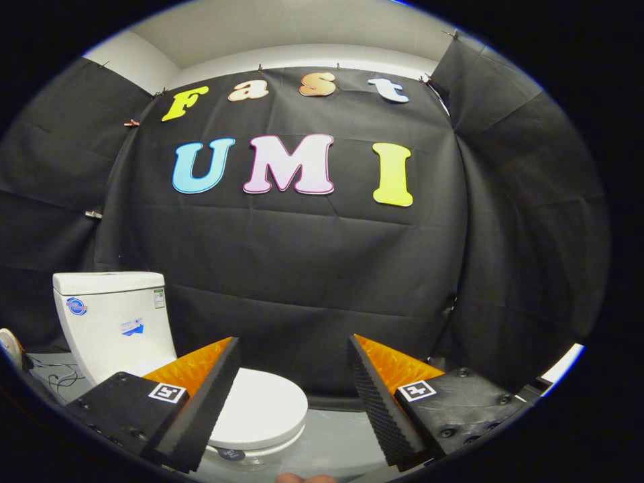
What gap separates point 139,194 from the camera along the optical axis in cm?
85.7

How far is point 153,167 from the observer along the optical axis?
885 millimetres

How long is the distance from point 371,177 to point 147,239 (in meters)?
1.048

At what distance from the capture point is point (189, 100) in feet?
3.197

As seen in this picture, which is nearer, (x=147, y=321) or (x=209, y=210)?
(x=147, y=321)

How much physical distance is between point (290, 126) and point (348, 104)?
1.064 ft

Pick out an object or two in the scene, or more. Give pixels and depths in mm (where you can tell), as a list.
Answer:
- black cloth wall [297,268]: 755 mm
- toilet lid [258,408]
- cistern [113,322]

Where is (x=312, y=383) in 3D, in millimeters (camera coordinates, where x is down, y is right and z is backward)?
(623, -16, -679)

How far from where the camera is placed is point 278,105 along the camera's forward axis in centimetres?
90.5

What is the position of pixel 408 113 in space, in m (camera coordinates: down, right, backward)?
(-0.728, 0.455, -0.857)

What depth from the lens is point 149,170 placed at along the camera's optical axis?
88.4 cm

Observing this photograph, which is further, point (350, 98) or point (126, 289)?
point (350, 98)

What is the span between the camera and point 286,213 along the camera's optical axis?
792 millimetres

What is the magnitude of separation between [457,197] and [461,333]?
23.42 inches

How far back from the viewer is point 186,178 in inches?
33.57

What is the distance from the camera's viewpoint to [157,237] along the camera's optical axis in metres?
0.804

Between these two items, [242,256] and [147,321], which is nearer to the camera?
[147,321]

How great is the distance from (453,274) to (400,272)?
222 mm
